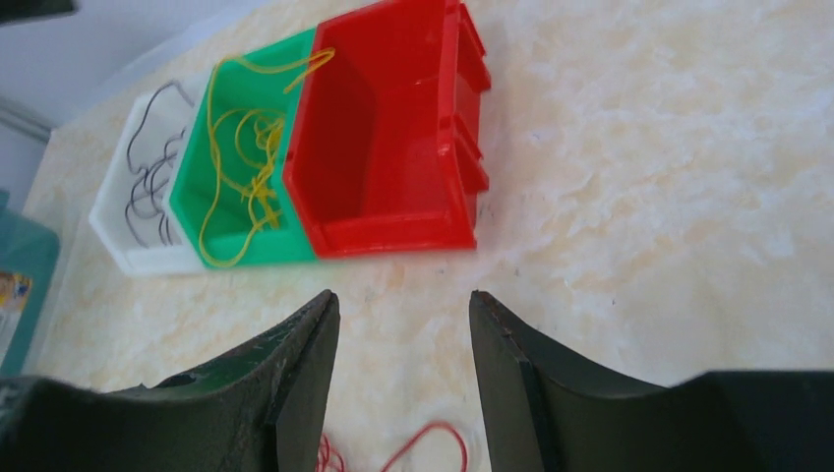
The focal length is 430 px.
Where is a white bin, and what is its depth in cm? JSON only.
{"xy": [108, 221], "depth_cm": 39.7}
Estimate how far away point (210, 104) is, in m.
0.37
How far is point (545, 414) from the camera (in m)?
0.07
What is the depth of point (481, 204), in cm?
30.0
